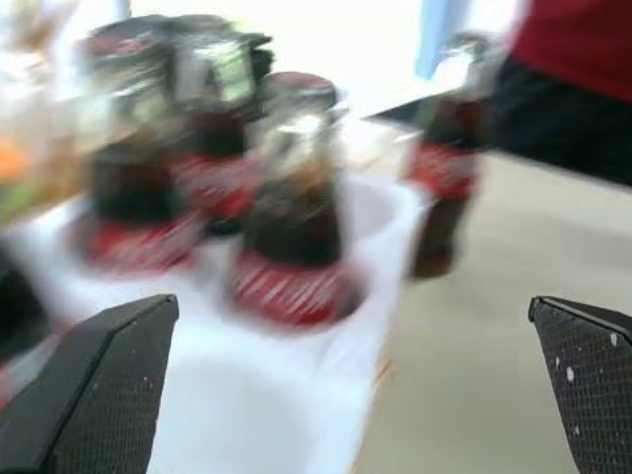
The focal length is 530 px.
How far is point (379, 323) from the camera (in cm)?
22.1
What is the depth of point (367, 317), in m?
0.223
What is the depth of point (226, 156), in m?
0.281
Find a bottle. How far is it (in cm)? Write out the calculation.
Pixel: (444, 165)
Edges: (417, 150), (477, 163)
Size in pixels = √((477 - 417)² + (163 - 150)²) = 61 px
Physical size ≈ 4.3 cm
Distance = focal length · physical size / size in pixels = 530 · 4.3 / 61 = 37.4 cm
